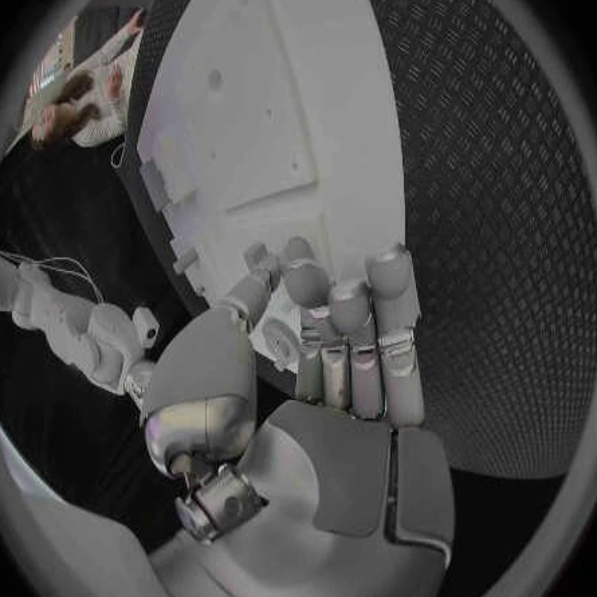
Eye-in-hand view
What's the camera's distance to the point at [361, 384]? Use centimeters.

Approximately 7.9cm.

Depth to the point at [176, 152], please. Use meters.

Approximately 0.140m.

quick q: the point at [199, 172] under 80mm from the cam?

Nope.

